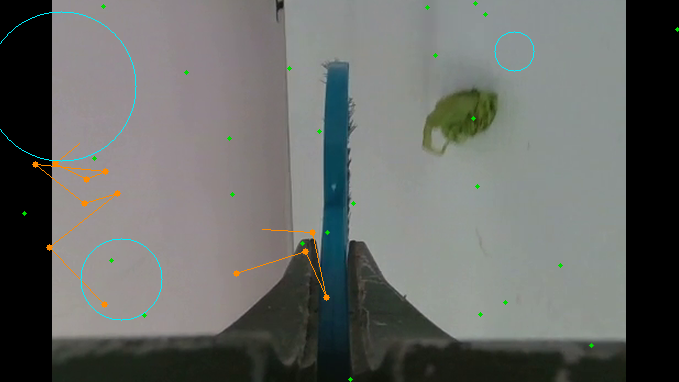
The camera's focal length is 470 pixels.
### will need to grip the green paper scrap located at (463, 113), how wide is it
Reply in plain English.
From the image, the width of the green paper scrap located at (463, 113) is estimated at 30 mm.

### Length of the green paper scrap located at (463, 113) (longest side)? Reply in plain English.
The longest measurement of the green paper scrap located at (463, 113) is around 53 mm.

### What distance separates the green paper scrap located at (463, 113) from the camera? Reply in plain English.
The green paper scrap located at (463, 113) sits 282 mm from the camera.

